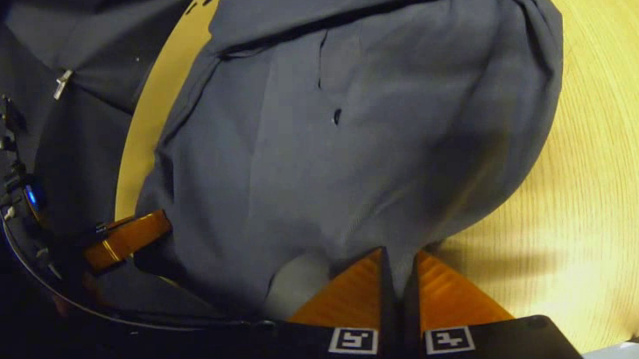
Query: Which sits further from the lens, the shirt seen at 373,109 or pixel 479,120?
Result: the shirt seen at 373,109
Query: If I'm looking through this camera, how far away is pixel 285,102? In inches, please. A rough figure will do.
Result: approx. 9 in
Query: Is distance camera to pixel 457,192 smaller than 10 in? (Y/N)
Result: Y
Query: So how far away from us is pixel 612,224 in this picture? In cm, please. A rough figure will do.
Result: approx. 9 cm
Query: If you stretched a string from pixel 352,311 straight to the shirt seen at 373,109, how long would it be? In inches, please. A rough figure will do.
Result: approx. 6 in
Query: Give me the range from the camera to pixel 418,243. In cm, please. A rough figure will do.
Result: approx. 14 cm
